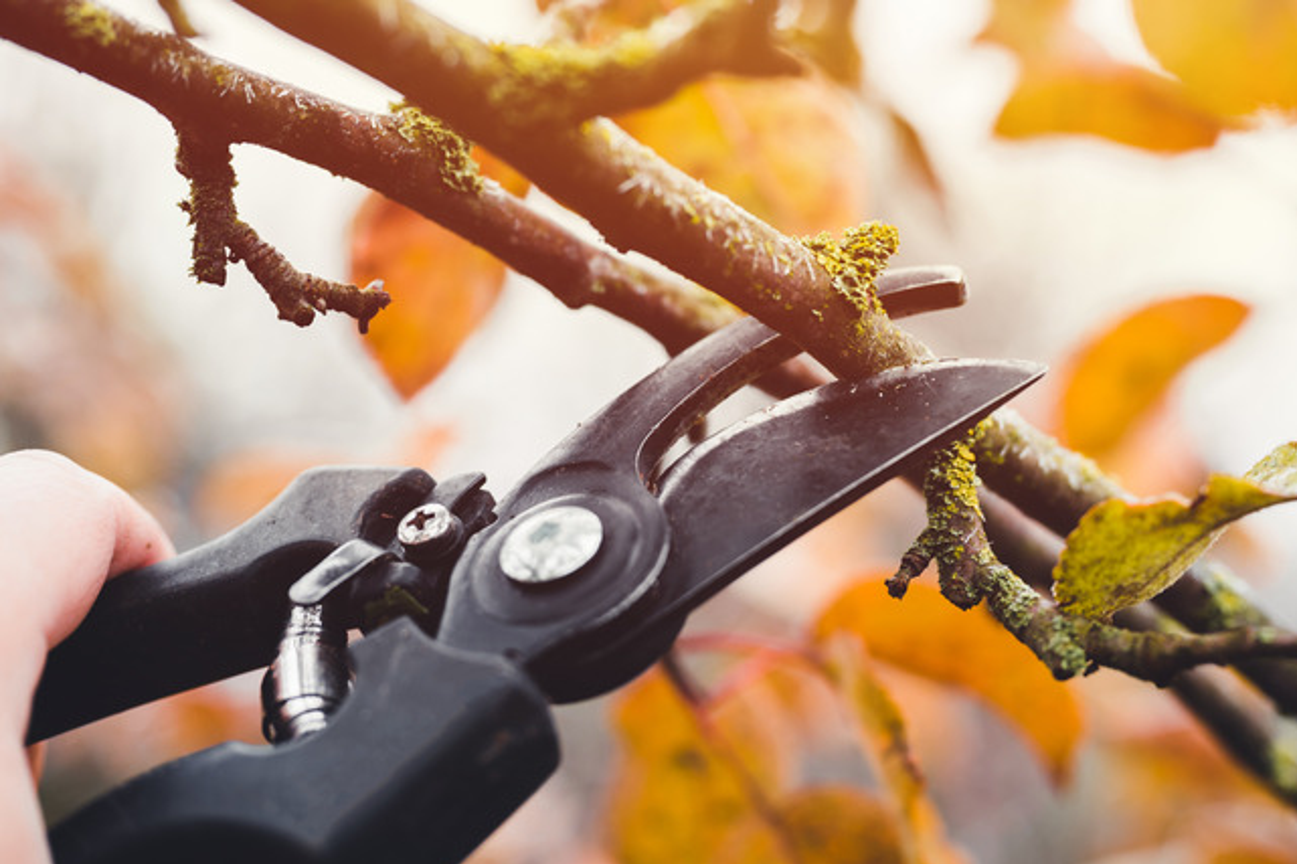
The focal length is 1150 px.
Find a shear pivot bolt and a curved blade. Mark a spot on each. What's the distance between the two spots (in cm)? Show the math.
Shear pivot bolt: at (551, 545), depth: about 16.1 cm
Curved blade: at (812, 466), depth: about 15.4 cm
Gap across the image: about 3.8 cm
Depth gap = 16.1 - 15.4 = 0.7 cm
Distance = sqrt(gap across the image^2 + depth gap^2) = sqrt(3.8^2 + 0.7^2) = 3.9 cm
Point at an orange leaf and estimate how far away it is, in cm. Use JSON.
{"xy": [962, 660], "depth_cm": 24.3}
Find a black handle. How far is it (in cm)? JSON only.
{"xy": [215, 597], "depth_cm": 17.5}
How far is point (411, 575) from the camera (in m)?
0.171
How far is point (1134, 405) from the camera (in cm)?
25.5
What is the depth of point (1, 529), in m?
0.155
